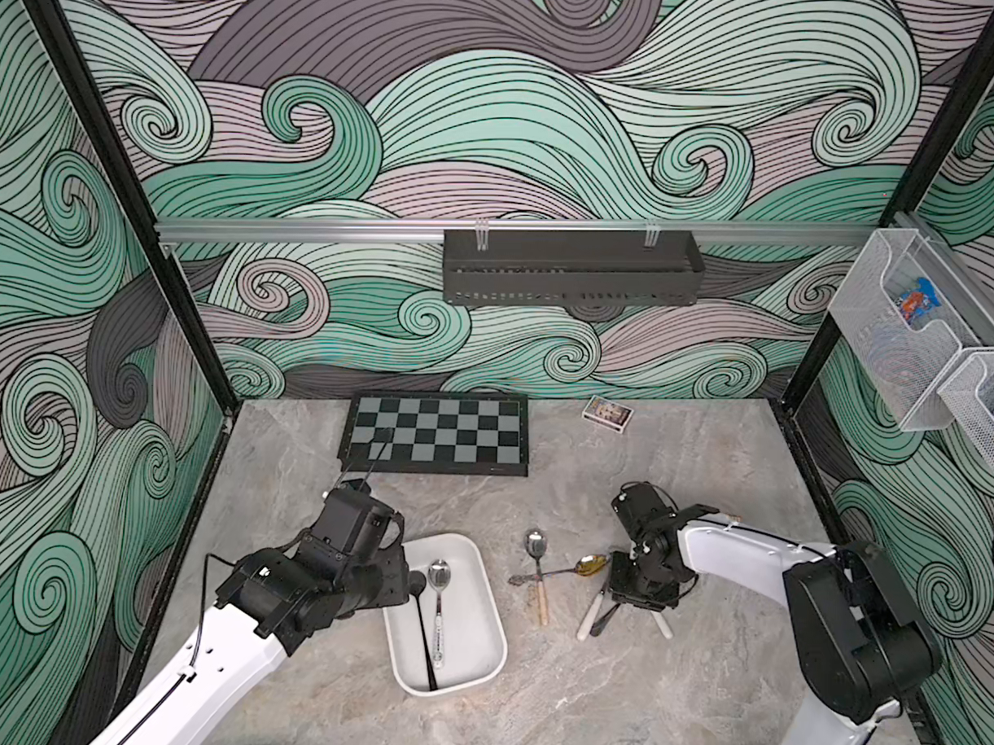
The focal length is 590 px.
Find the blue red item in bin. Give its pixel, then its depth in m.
(916, 304), 0.851 m
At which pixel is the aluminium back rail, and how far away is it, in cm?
(518, 226), 95.4 cm
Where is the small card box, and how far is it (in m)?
(615, 416), 1.199 m
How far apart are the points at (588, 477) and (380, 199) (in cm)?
60.6
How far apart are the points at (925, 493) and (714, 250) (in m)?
0.512
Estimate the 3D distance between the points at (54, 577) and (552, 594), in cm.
70.2
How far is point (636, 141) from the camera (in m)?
0.881
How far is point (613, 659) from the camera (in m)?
0.893
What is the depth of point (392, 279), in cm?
107.1
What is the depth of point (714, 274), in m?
1.067
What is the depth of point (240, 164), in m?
0.900
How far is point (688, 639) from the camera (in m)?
0.910
